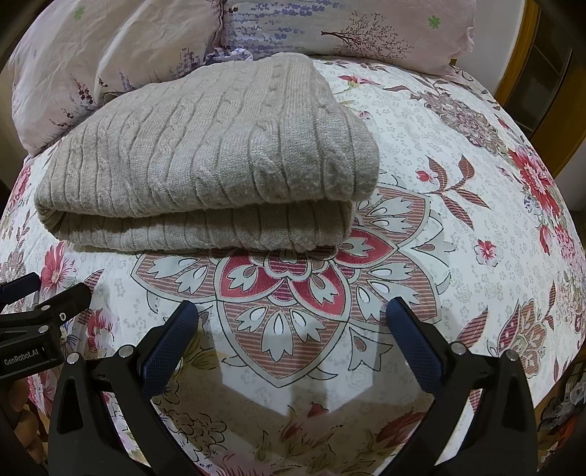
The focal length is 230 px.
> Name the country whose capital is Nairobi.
Kenya
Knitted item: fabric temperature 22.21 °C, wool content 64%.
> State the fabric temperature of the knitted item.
The fabric temperature of the knitted item is 22.21 °C.
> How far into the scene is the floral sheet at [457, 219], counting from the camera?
Somewhere near 0.129 meters.
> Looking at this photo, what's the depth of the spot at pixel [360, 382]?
The spot at pixel [360, 382] sits about 0.089 meters away.
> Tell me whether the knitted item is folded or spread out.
The knitted item is folded.
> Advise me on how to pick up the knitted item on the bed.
Grip it gently through all its layers and lift slowly so that it stays neat and the knit doesn't snag.
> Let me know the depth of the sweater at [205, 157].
0.077 meters or so.
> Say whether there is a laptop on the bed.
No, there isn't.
